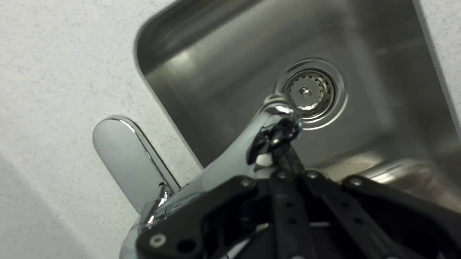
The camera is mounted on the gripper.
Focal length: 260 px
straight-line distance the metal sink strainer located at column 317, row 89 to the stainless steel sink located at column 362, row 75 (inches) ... 2.7
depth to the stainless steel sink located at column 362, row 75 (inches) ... 15.9
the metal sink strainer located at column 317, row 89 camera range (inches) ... 17.3
